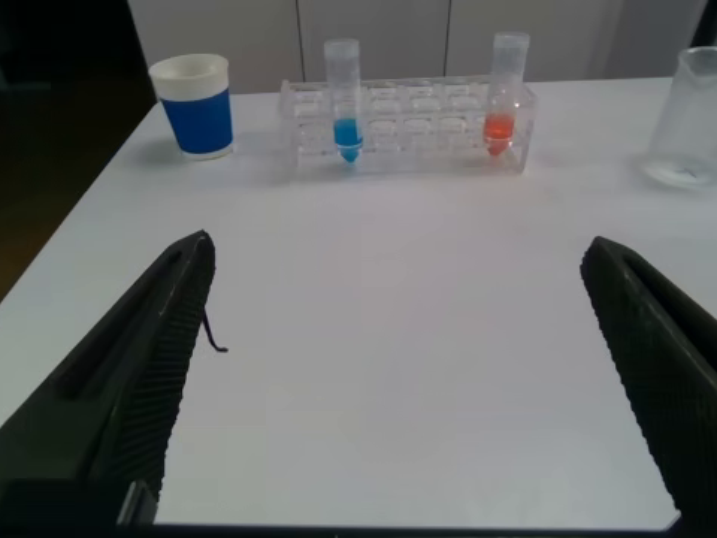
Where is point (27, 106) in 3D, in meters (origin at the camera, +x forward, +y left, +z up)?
(2.564, 1.792, 0.878)

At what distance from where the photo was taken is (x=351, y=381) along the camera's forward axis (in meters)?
0.30

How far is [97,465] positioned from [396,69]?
4.677 ft

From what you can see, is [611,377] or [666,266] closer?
[611,377]

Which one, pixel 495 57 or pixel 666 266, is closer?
pixel 666 266

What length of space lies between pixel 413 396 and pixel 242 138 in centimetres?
38.4

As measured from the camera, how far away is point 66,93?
267.1 centimetres

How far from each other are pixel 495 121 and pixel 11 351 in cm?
43.3

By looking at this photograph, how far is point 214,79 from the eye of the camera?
0.47 metres

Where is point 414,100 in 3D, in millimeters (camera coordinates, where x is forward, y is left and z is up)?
(464, -54, 162)

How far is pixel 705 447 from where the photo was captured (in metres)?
0.07

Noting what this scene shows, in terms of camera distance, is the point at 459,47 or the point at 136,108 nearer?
the point at 459,47

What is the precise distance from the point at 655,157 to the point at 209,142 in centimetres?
44.4

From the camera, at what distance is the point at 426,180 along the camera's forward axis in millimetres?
470

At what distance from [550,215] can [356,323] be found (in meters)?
0.21

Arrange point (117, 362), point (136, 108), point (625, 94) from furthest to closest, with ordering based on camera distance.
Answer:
1. point (136, 108)
2. point (625, 94)
3. point (117, 362)

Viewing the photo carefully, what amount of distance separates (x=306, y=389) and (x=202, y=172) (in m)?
0.30

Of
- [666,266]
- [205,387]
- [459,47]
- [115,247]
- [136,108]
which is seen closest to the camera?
[205,387]

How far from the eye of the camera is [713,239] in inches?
15.39

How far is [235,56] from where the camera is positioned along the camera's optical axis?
4.106ft

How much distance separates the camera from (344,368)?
30.5 centimetres

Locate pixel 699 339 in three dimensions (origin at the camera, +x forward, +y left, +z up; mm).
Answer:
(83, -58, -12)

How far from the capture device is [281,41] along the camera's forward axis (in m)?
1.26
